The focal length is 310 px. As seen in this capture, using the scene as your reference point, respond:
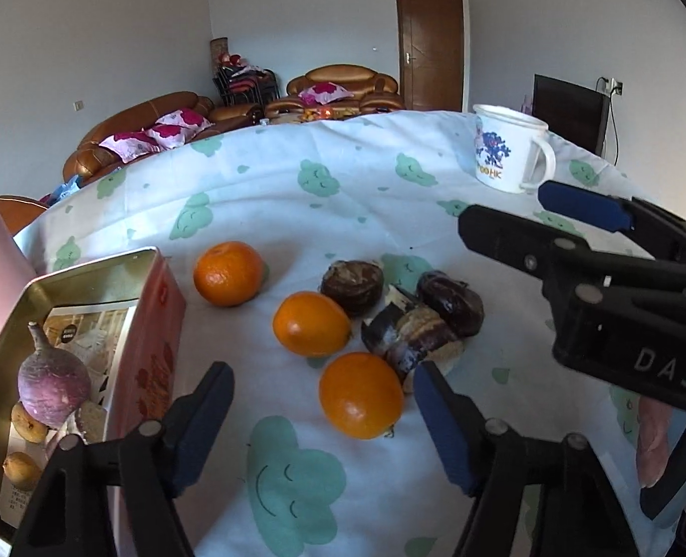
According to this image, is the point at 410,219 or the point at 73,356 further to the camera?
the point at 410,219

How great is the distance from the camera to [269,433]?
13.0 centimetres

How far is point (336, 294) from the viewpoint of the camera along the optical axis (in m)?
0.180

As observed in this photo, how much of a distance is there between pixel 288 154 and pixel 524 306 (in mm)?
295

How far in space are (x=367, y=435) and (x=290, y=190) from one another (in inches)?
10.67

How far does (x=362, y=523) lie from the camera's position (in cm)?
9.7

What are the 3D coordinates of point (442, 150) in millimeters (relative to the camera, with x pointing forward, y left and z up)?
(377, -138, 175)

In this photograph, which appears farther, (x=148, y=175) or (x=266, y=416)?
(x=148, y=175)

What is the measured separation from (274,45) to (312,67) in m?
0.639

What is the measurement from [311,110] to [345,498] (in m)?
2.331

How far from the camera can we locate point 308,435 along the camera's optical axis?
130 mm

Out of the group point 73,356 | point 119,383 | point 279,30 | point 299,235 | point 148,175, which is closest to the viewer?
point 119,383

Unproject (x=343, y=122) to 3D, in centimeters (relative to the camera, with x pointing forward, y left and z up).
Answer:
(37.0, -0.3, 20.8)

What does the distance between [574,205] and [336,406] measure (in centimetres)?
15.7

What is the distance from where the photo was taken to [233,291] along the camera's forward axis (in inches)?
7.23

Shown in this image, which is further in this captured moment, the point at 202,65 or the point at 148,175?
the point at 202,65

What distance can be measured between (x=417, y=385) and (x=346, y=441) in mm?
50

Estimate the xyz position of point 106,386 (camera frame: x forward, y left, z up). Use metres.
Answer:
(0.141, 0.149, -0.068)

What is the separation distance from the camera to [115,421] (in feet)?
0.286

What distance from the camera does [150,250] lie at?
6.81 inches

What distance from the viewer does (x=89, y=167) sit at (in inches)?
61.38

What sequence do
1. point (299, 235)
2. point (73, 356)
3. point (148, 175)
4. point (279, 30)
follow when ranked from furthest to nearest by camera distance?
point (279, 30) → point (148, 175) → point (299, 235) → point (73, 356)

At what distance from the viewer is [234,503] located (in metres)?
0.102
